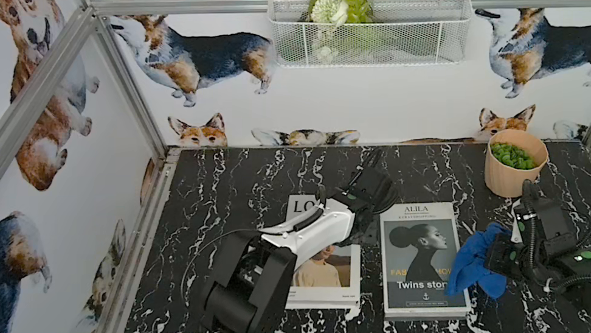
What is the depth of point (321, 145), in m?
1.268
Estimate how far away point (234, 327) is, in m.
0.558
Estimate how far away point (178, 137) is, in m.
1.246
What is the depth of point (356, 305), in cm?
94.2
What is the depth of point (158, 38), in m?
1.020
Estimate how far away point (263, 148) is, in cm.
125.1
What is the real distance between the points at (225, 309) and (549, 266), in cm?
43.8
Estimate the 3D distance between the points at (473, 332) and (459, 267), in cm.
13.9
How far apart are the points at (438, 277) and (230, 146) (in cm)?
68.7
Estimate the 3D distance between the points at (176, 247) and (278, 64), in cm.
47.7
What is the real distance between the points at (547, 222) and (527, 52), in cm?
57.7
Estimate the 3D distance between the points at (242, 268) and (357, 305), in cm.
39.5
